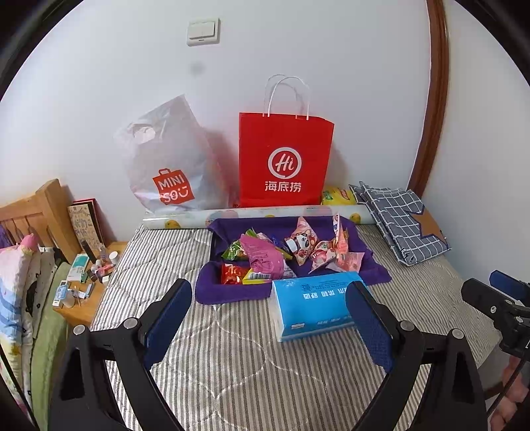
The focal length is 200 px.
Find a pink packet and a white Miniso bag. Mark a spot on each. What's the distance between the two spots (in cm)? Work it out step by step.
Pink packet: pixel (265, 259), depth ≈ 34.4 cm
White Miniso bag: pixel (174, 172), depth ≈ 42.7 cm
Difference in the image plane ≈ 28.2 cm
Depth difference = 42.7 - 34.4 = 8.3 cm
Total distance = √(difference in the image plane² + depth difference²) = √(28.2² + 8.3²) = 29.4 cm
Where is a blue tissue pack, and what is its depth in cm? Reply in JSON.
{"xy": [306, 306], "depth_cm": 27.0}
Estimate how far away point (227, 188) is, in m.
0.542
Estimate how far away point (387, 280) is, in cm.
38.3
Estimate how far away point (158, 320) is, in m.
0.070
